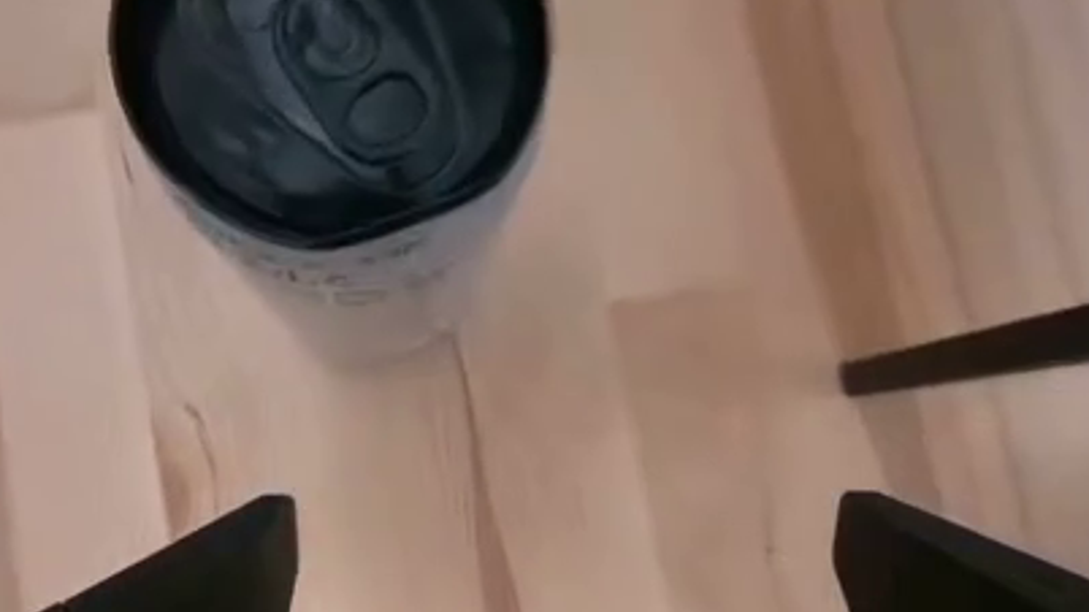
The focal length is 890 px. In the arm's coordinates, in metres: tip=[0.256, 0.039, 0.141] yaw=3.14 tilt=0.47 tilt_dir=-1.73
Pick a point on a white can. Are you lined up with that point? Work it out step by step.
White can: pixel (331, 55)
Where the gripper would land: (492, 493)
Gap right in the picture ≈ -0.032 m
Gap up in the picture ≈ 0.057 m
Picture right, in the arm's axes = (cos(yaw), sin(yaw)) = (cos(3.14), sin(3.14)) = (-1.000, 0.002)
Picture up, in the arm's axes = (-sin(yaw), cos(yaw)) = (-0.002, -1.000)
Move = gap right × picture right + gap up × picture up = -0.032 × (-1.000, 0.002) + 0.057 × (-0.002, -1.000) = (0.032, -0.057) m
Goal = tip + move = (0.256, 0.039) + (0.032, -0.057) = (0.288, -0.018) m
Distance to move = √(0.032² + (-0.057)²) = 0.065 m
Lined up (within 0.02 m)? 0.065 ≥ 0.02, so no
